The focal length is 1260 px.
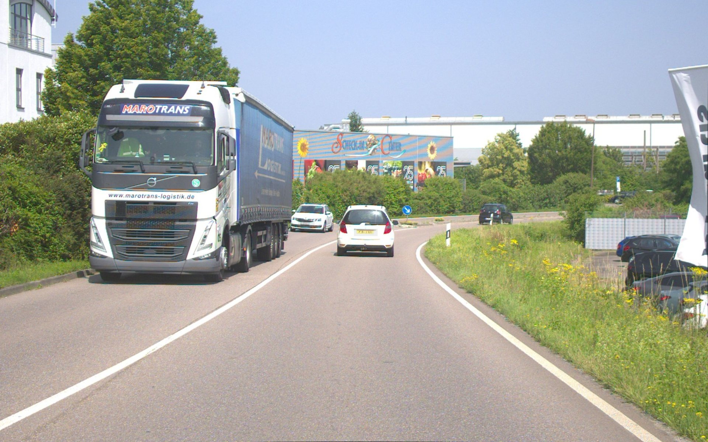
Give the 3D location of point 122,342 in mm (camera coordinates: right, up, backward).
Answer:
(-2518, -1373, -13879)

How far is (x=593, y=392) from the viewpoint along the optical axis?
33.9ft

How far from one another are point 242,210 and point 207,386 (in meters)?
14.9

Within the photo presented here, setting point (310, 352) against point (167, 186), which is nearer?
point (310, 352)

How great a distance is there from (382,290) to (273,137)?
9209mm

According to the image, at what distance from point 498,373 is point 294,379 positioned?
1.88 metres

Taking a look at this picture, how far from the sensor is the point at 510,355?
42.4 feet

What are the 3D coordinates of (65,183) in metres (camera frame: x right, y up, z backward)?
(-6.31, 0.72, -27.82)

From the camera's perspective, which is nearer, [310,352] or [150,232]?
[310,352]

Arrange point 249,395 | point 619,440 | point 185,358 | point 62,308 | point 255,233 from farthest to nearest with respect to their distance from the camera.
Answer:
point 255,233, point 62,308, point 185,358, point 249,395, point 619,440

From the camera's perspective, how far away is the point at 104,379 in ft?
36.1

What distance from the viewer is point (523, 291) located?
799 inches

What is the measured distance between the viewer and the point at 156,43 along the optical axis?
46483 mm

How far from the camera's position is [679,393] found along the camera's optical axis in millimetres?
9528

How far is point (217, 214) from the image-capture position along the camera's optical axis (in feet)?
78.5

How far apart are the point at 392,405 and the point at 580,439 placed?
195 centimetres

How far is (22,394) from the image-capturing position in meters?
10.1

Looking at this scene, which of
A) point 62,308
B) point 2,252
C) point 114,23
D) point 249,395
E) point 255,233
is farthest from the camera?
point 114,23

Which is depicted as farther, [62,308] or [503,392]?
[62,308]

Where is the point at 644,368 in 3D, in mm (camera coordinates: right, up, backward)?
(2384, -1234, -10289)

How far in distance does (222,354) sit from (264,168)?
16.5 m

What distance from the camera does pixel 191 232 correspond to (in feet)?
78.6

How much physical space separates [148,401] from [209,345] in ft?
12.9
